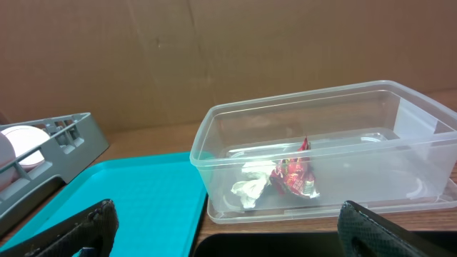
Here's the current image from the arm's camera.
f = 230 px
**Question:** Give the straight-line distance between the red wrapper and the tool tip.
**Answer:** 8.1 inches

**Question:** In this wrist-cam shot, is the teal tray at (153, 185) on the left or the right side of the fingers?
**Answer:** left

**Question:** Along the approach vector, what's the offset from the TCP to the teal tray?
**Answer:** 10.7 inches

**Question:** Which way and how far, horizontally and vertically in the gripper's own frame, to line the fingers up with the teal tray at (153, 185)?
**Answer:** left by 5.4 inches; down by 8.1 inches

